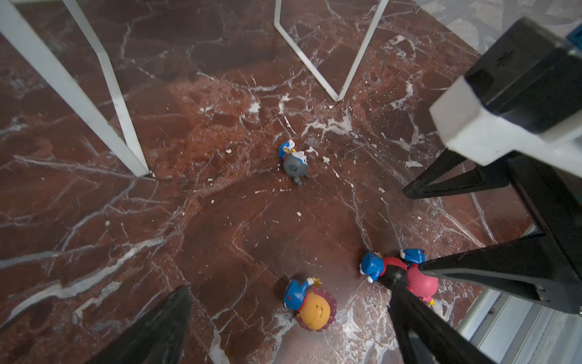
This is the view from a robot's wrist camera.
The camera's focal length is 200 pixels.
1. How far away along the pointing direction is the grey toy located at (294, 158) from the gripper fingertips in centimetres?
about 16.0 centimeters
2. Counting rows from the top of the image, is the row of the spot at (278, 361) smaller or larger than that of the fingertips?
larger
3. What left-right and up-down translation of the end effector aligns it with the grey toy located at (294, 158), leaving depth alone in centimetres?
right: 0.8 centimeters; up: 0.4 centimeters
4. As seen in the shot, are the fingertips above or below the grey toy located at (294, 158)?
below
